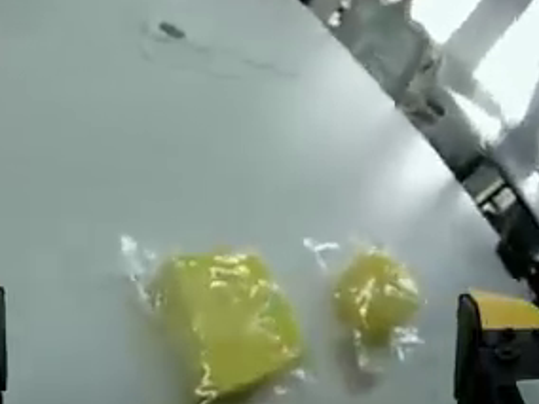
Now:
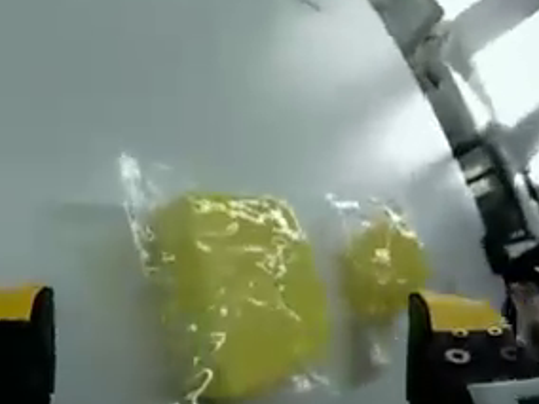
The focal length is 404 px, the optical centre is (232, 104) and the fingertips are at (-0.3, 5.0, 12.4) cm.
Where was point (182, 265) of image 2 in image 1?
[174, 306]
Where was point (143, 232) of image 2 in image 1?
[146, 293]
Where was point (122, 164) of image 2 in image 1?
[123, 243]
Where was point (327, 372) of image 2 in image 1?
[323, 384]
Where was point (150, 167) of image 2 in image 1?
[144, 241]
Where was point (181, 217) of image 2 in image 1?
[170, 275]
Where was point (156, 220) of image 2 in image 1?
[154, 282]
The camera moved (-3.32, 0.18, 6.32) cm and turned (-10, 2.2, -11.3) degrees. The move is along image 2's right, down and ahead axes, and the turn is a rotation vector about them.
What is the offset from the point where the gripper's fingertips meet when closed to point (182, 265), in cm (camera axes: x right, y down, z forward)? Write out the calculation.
In image 1: (174, 306)
Lens distortion: too large to triangulate
Depth ≈ 14.7 cm
Right of the camera ≈ -1.9 cm
Down from the camera ≈ 6.2 cm
From the fingertips = (right, down, depth) − fingertips = (-1.9, 6.2, 14.7) − (-0.3, 5.0, 12.4) = (-1.6, 1.2, 2.3) cm
Between the fingers? no
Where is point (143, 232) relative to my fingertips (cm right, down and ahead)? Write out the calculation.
In image 1: (146, 293)
Lens distortion: too large to triangulate
Depth ≈ 15.9 cm
Right of the camera ≈ -3.7 cm
Down from the camera ≈ 5.3 cm
From the fingertips = (right, down, depth) − fingertips = (-3.7, 5.3, 15.9) − (-0.3, 5.0, 12.4) = (-3.4, 0.3, 3.5) cm
Between the fingers? no
